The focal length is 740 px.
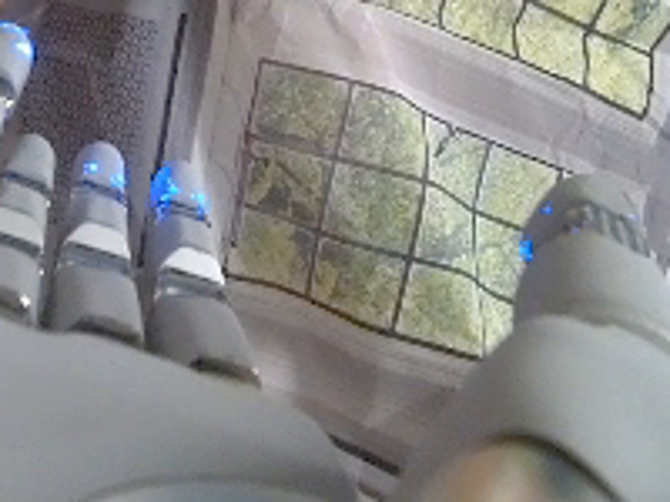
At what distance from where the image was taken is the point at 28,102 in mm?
548

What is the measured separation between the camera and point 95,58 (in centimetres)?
54.1

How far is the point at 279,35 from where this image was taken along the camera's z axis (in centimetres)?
55.2

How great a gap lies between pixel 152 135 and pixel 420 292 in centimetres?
22.9

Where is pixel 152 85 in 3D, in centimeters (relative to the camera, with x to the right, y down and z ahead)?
(-14.2, -11.9, 55.1)

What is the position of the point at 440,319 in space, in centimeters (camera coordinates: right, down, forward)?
(7.1, 4.4, 58.8)

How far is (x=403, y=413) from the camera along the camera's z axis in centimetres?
60.1

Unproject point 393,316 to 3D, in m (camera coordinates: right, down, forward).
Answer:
(0.038, 0.042, 0.585)

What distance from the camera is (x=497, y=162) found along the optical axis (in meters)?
0.63

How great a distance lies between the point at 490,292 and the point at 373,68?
19.0 centimetres

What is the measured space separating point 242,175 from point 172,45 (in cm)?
10.9

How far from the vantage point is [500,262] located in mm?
643

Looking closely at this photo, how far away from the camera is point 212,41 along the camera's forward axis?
21.82 inches

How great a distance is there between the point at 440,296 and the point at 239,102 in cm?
20.0

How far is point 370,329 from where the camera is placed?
59.0cm

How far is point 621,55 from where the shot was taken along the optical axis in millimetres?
682
